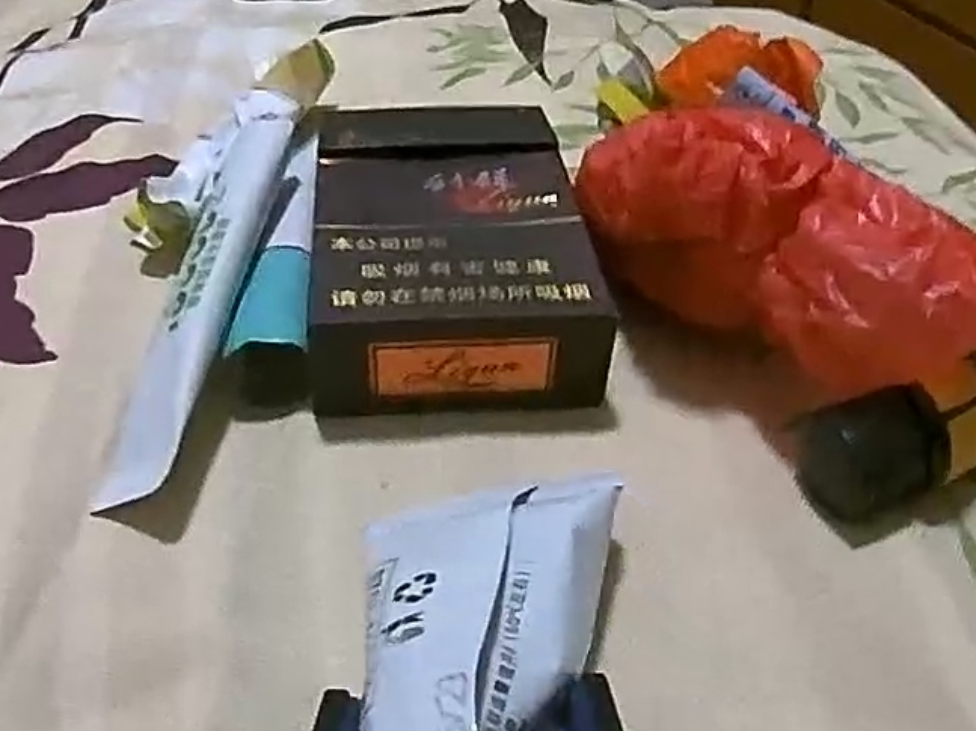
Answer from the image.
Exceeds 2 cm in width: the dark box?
Yep.
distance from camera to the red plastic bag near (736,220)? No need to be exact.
Somewhere near 15 cm.
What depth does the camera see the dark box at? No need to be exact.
About 16 cm.
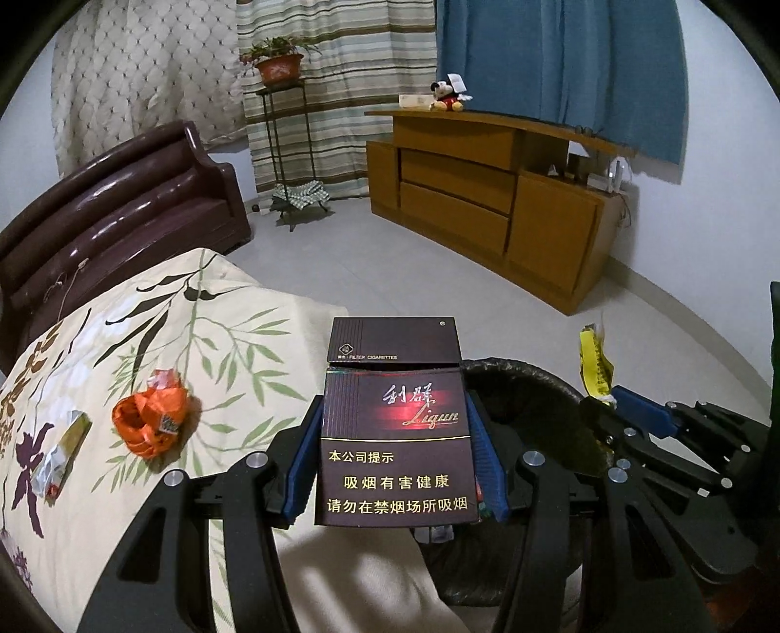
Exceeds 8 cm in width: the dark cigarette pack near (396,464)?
Nope.
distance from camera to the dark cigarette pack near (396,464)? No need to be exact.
Somewhere near 9 cm.
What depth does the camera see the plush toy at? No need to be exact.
About 109 cm.
